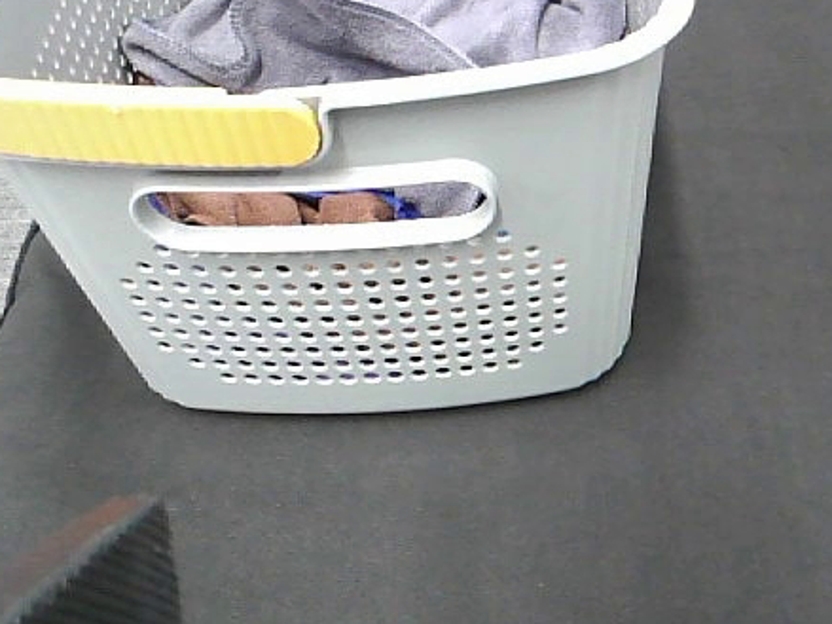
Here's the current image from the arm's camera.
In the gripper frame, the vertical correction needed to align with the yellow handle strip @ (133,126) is 2.5 cm up.
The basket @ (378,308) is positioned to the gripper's left.
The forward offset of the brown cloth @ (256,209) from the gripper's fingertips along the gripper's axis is 32.7 cm.
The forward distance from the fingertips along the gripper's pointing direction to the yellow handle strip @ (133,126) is 17.9 cm.
